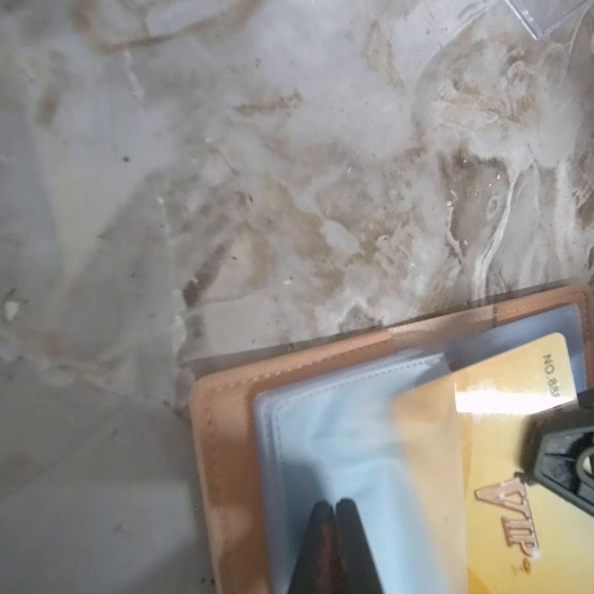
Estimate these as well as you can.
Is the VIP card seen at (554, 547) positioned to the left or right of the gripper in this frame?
right
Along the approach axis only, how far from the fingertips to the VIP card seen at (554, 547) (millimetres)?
17 millimetres
